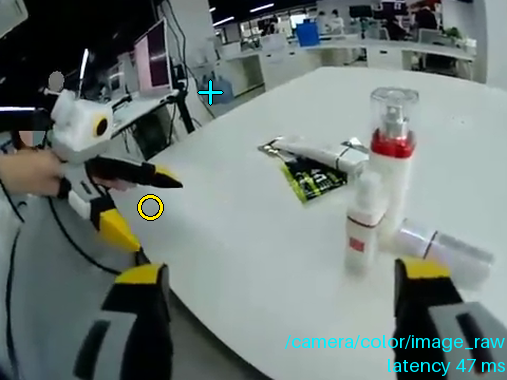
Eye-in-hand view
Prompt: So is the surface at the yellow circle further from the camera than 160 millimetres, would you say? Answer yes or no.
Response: Yes

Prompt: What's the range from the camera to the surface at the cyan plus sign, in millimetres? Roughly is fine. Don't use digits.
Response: Three thousand three hundred eighty-nine millimetres

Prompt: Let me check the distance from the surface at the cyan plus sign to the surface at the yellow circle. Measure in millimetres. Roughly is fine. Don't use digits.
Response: Three thousand four hundred fifty-four millimetres

